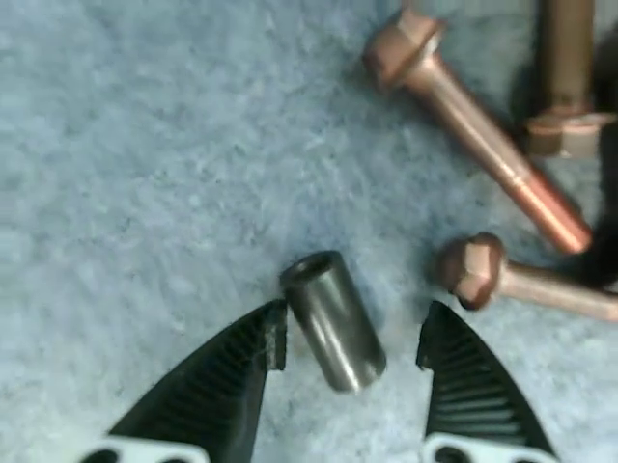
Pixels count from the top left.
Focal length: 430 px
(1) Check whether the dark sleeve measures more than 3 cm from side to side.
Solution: No.
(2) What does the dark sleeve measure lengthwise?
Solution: My estimate is 3.7 cm.
